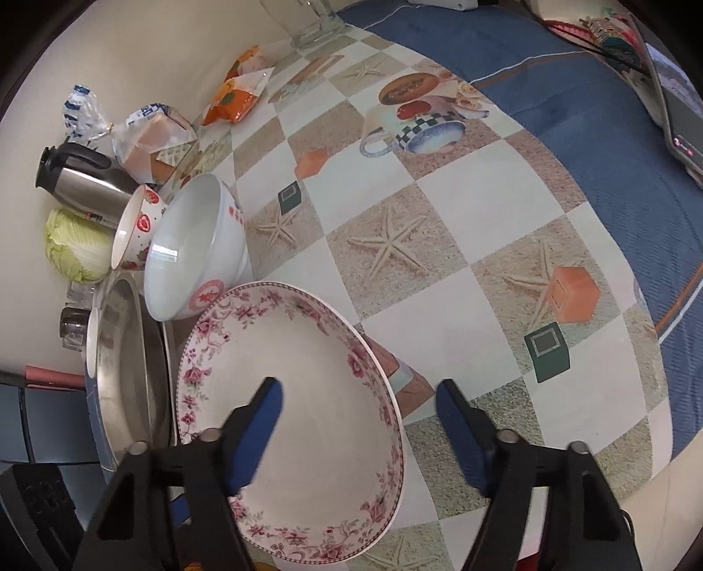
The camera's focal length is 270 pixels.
What's the distance from my viewpoint to the large steel basin near (128, 374)?
Answer: Estimated at 236 mm.
What's the distance from my viewpoint to the red-patterned bowl near (136, 229)?
Answer: Estimated at 212 mm.
What's the distance from my viewpoint to the plain white bowl near (193, 255)?
Answer: Estimated at 201 mm.
What's the distance from my viewpoint to the checked tablecloth near (440, 220)?
Answer: Estimated at 138 mm.
What's the distance from my viewpoint to the point at (567, 410)?
Answer: Estimated at 95 mm.
